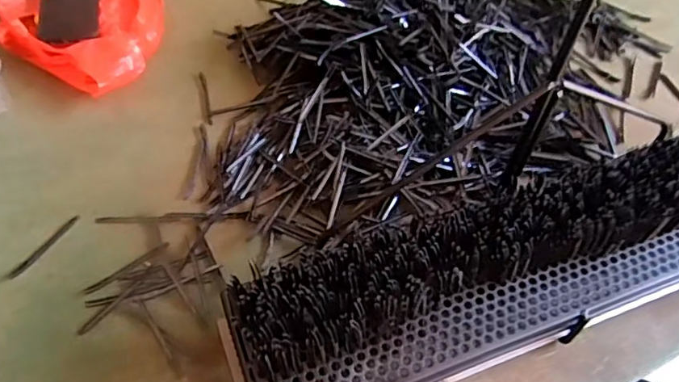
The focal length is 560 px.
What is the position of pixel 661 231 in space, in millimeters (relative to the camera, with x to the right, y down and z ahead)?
(318, 40, 545)

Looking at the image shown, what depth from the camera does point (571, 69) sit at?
2.614 feet

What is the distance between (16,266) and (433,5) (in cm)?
58.1

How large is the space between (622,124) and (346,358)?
0.506 meters

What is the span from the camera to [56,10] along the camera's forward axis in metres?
1.001

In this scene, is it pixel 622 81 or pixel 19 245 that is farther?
pixel 622 81

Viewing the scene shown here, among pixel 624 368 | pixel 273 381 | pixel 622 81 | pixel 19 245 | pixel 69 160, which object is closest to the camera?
pixel 273 381

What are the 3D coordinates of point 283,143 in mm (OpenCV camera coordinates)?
(-70, -59, 698)

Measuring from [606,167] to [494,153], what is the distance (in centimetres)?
15.0

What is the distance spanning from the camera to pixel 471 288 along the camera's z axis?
51.9 centimetres

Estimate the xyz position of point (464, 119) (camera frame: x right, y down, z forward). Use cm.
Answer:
(15.4, -8.8, 68.5)

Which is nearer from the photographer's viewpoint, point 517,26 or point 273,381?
point 273,381

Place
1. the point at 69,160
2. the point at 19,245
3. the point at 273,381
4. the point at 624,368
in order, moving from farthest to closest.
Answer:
the point at 69,160
the point at 19,245
the point at 624,368
the point at 273,381

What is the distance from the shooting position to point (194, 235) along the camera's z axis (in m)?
0.617

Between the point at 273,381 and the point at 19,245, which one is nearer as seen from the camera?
the point at 273,381

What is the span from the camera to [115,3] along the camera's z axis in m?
0.785

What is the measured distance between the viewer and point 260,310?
454 mm

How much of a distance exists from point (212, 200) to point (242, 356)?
0.228m

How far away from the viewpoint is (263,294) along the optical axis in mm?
462

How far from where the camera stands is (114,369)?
53.2cm

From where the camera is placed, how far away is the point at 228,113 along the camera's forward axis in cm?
74.1

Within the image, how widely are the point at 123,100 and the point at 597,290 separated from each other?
0.617 meters

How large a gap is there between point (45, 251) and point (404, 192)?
405 mm
